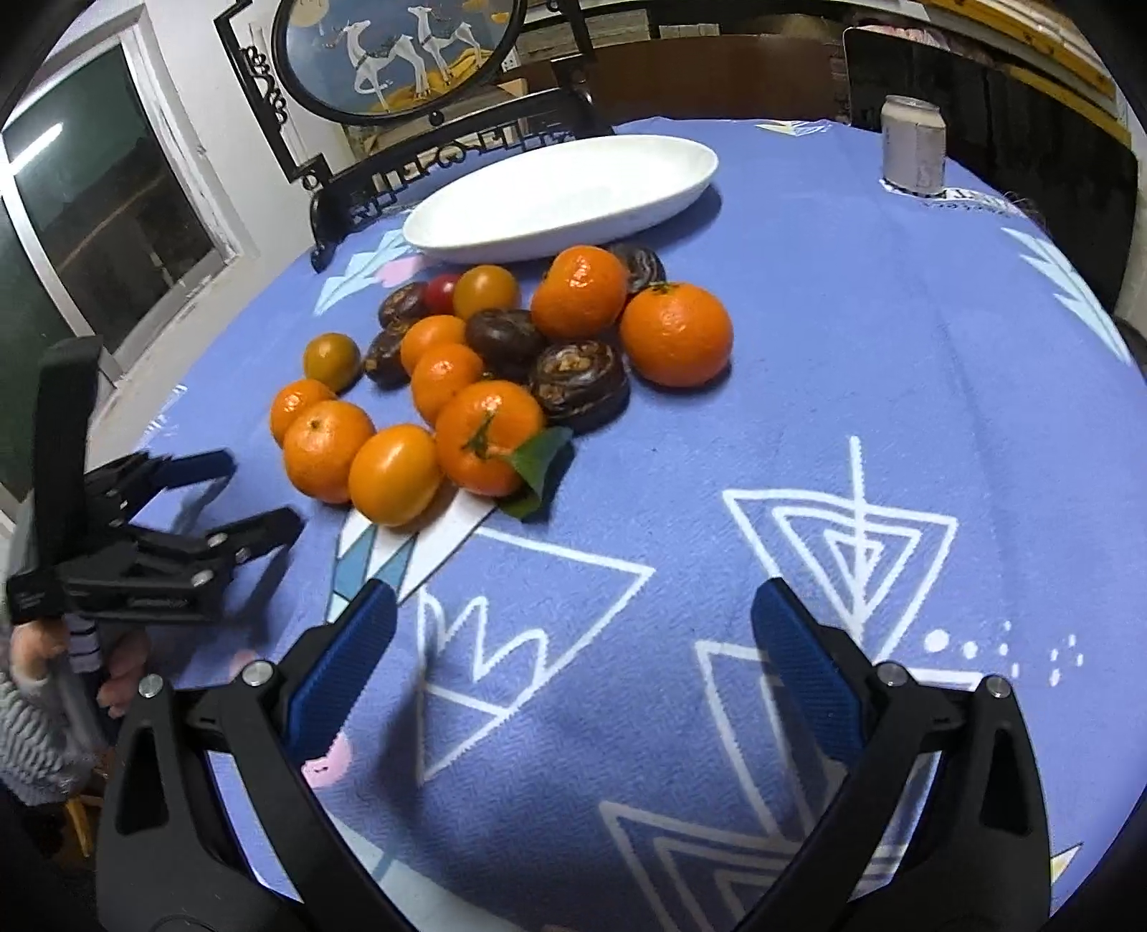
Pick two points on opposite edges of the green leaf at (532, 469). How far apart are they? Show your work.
Real span: about 3.6 cm
Opposite edges: (509, 515), (554, 427)
Span in pixels = sqrt((554 - 509)^2 + (515 - 427)^2) = 99 px
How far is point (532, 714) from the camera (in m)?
0.111
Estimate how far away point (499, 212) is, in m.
0.347
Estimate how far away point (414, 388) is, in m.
0.172
